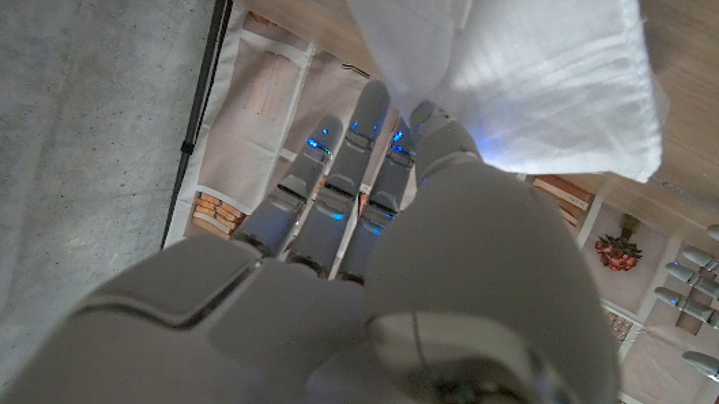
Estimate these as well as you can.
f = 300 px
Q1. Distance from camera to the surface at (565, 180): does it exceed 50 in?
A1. No

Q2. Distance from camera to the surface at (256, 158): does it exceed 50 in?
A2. No

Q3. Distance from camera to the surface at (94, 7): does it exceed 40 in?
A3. No

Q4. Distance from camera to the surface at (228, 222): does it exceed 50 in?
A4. No

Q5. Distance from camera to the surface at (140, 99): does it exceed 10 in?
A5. Yes

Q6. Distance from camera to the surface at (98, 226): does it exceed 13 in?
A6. Yes

